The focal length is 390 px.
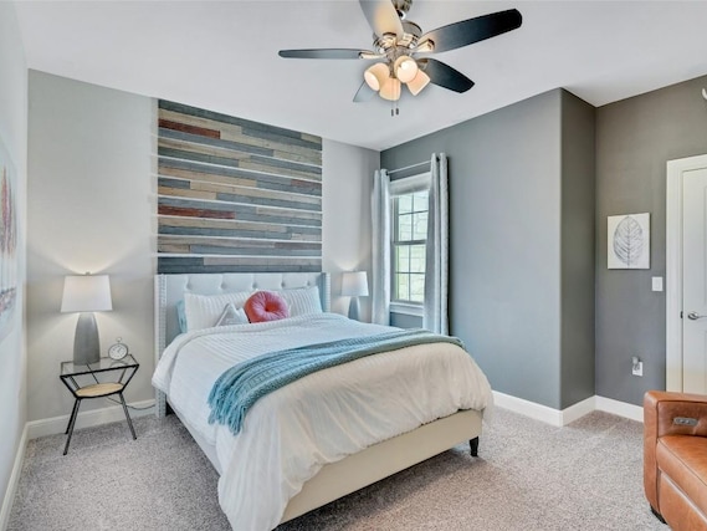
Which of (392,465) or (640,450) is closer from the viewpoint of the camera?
(392,465)

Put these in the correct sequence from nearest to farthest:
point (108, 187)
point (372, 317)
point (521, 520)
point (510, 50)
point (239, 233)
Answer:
point (521, 520) → point (510, 50) → point (108, 187) → point (239, 233) → point (372, 317)

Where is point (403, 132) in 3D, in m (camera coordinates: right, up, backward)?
(0.56, 1.49, -4.31)

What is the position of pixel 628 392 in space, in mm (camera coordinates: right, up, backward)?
(2379, -1097, -3249)

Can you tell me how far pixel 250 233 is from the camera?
13.2 feet

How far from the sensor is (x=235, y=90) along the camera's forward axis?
328 cm

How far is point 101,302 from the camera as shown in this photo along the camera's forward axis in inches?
117

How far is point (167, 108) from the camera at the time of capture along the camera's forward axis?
3.56 metres

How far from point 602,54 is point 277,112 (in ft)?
8.83

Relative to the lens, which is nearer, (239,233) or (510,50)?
(510,50)

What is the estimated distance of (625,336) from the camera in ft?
10.7

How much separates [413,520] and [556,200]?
8.47ft

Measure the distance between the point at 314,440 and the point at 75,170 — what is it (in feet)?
9.46

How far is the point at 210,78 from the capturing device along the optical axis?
3082 mm

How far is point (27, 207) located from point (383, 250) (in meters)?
3.34

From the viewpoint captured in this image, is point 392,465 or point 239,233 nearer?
point 392,465

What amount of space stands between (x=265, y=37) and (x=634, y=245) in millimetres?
3299

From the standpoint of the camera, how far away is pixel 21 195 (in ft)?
8.90

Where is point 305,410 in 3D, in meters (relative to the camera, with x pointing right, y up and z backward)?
(-0.23, -0.69, -1.85)

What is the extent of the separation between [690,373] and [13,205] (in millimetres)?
4645

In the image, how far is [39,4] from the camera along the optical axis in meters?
2.28

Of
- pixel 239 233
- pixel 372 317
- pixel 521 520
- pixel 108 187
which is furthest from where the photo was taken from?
pixel 372 317

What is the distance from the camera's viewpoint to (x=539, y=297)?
327 cm
